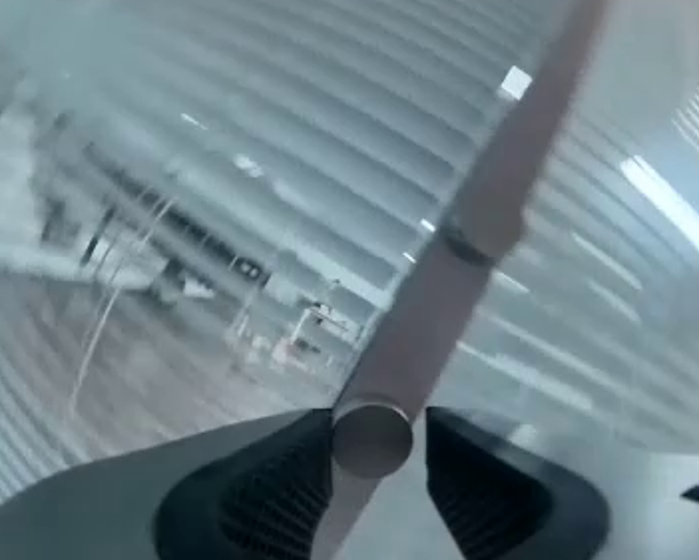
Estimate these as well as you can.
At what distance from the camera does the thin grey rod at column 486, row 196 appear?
Approx. 114 millimetres.
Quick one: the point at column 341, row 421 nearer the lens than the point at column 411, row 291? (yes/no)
Yes.
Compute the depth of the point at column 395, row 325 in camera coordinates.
Approx. 123 millimetres.
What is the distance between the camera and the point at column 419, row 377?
Approx. 121 millimetres.
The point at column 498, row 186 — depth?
Approx. 126 millimetres.
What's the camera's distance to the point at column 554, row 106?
Approx. 131 millimetres.
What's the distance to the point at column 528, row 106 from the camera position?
Approx. 132 millimetres.
